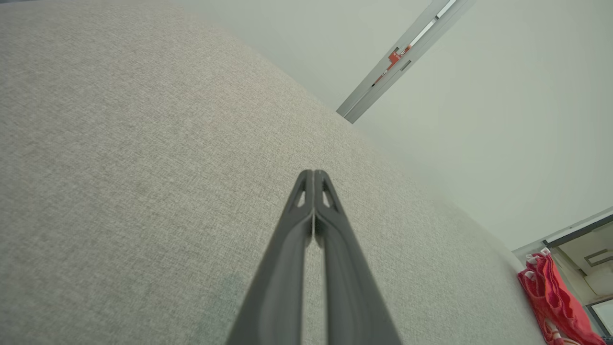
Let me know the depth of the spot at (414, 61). Looks like 64.3 cm.
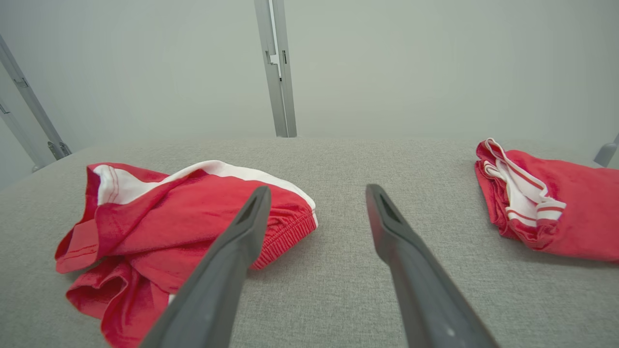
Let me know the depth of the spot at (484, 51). Looks like 59.2 cm.
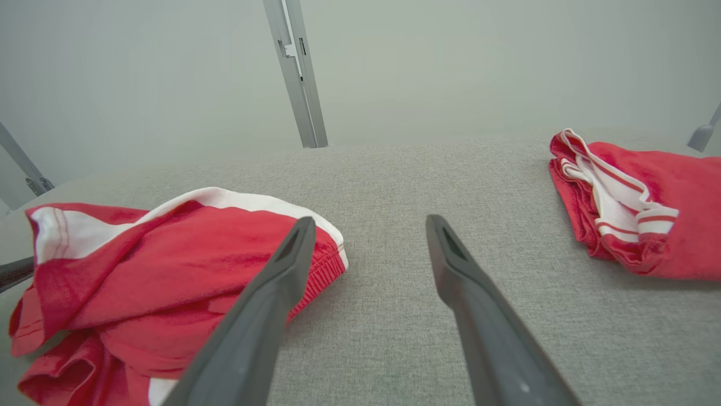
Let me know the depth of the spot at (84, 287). Looks like 16.3 cm.
